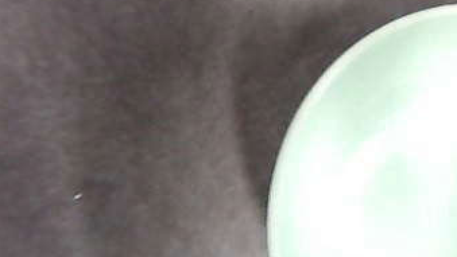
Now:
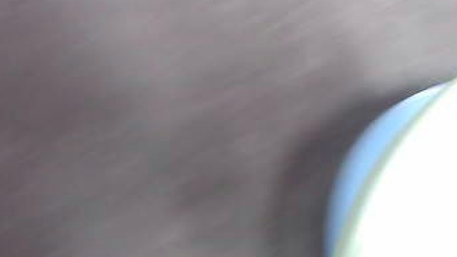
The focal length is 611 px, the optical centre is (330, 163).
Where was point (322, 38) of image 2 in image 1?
out of view
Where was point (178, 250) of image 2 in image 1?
out of view
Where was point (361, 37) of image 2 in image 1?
out of view
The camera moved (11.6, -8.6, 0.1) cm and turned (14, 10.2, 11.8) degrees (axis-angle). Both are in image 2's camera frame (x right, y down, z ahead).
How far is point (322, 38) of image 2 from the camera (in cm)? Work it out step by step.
Match in image 1: out of view, so can't triangulate
Depth ≈ 36.4 cm
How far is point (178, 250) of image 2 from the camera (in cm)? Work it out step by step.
Match in image 1: out of view, so can't triangulate
Depth ≈ 29.3 cm
